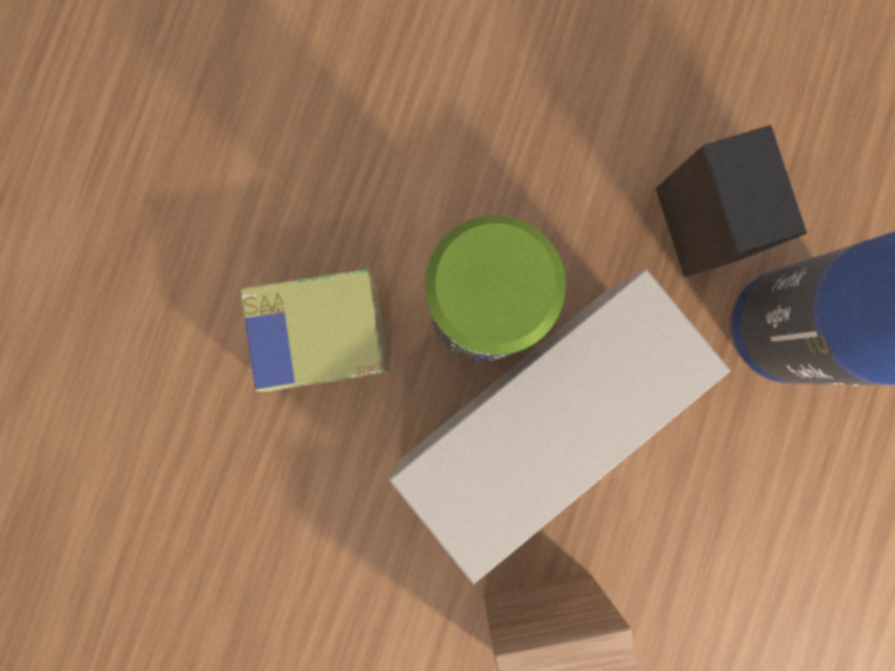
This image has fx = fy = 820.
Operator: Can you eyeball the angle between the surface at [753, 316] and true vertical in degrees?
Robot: around 0 degrees
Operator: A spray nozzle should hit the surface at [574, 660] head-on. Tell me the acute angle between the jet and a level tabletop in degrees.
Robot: around 90 degrees
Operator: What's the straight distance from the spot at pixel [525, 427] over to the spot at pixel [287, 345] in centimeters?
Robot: around 12.0 centimeters
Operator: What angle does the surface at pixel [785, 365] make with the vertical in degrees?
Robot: around 0 degrees
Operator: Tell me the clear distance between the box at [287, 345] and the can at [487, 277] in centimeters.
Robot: around 2.6 centimeters
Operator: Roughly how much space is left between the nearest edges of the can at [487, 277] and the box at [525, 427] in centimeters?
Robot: around 0.7 centimeters
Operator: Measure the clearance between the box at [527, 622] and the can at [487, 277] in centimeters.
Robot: around 12.0 centimeters
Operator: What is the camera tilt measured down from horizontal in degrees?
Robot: around 87 degrees
